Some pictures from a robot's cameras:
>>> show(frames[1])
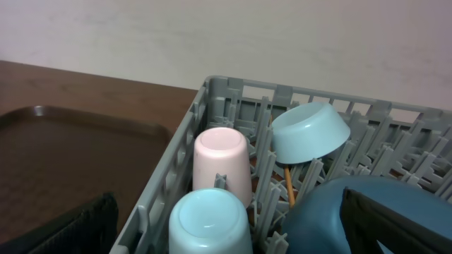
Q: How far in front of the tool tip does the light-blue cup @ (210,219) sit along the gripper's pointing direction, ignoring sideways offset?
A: 48 mm
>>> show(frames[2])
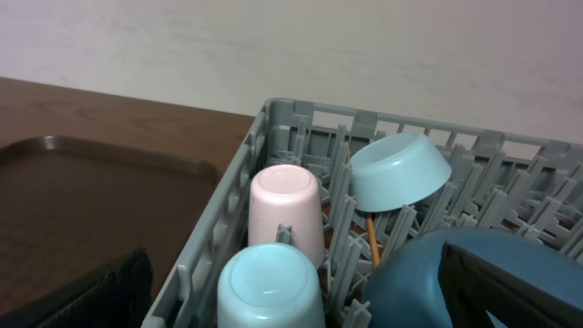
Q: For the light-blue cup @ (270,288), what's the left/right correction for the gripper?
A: left 10 mm
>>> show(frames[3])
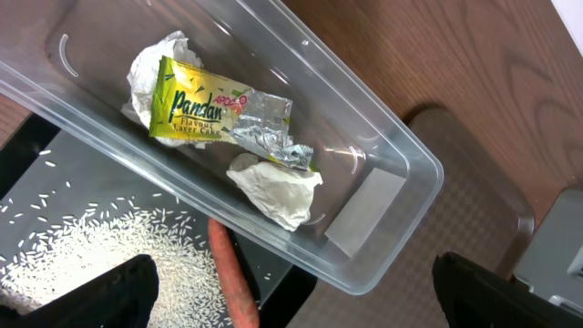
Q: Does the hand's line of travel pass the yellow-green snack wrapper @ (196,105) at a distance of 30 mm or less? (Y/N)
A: N
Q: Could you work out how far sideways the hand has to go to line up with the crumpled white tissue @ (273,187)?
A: left 17 mm
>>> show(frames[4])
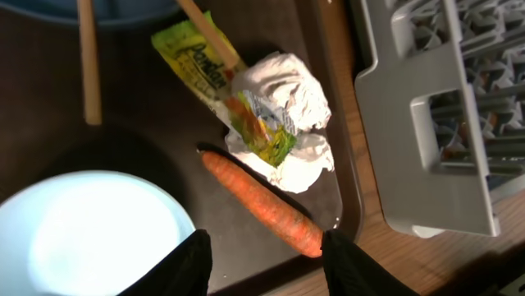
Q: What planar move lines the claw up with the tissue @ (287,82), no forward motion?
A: right 17 mm, then up 30 mm
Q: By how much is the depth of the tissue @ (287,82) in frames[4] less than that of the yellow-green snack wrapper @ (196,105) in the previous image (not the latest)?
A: 30 mm
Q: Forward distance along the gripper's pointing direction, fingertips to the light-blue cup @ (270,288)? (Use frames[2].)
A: 44 mm
